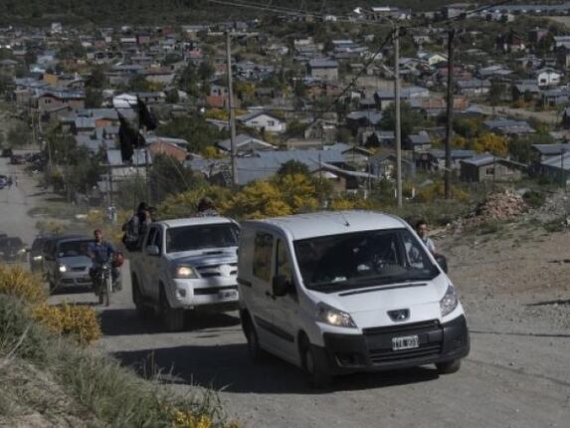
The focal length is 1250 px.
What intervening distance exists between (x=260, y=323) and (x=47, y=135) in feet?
214

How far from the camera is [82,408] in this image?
26.2 ft

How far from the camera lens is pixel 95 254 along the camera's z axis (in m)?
22.0

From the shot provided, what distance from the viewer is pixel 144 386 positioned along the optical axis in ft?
29.9

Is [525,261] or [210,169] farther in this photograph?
[210,169]

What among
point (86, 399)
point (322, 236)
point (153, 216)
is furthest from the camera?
point (153, 216)

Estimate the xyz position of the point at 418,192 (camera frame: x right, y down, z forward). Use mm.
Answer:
(4694, -753, 43934)

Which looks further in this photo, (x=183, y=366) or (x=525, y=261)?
(x=525, y=261)

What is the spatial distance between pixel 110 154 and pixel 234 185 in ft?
86.3

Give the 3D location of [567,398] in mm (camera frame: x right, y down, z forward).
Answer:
(2368, 1547, 10474)

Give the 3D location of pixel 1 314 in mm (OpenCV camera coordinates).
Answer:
(-2203, 777, 9654)

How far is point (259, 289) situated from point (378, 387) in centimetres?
216

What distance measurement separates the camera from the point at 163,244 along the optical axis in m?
17.9

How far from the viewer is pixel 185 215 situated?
109 ft

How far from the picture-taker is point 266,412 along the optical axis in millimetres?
10811

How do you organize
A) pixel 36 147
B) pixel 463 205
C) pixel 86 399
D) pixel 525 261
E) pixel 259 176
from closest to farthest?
pixel 86 399, pixel 525 261, pixel 463 205, pixel 259 176, pixel 36 147

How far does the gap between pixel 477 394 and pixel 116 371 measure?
140 inches

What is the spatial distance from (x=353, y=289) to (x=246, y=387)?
1462 millimetres

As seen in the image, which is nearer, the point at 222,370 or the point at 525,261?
the point at 222,370

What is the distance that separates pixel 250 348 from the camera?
1364cm

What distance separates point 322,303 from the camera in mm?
11536

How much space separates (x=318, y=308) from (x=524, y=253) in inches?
456

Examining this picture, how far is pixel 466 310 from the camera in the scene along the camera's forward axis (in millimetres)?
17297
